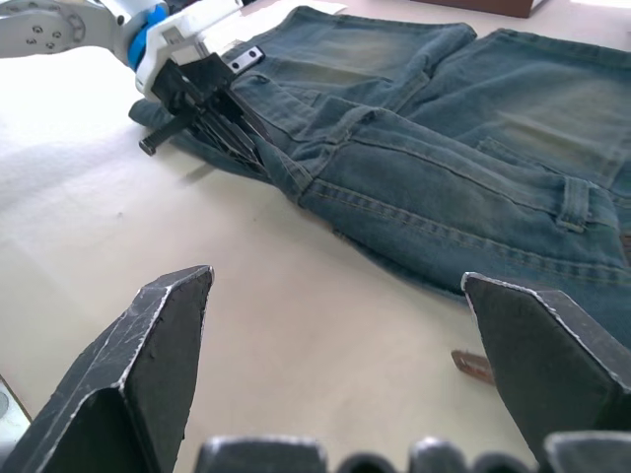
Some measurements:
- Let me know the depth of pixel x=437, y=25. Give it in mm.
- 477mm.
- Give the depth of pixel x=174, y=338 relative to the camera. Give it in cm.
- Roughly 7.5cm from the viewpoint.
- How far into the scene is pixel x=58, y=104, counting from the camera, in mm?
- Somewhere near 429mm.
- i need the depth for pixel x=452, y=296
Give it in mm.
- About 220mm from the camera.
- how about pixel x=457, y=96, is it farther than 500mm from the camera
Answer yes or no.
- No.
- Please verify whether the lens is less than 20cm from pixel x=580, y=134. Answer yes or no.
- No.
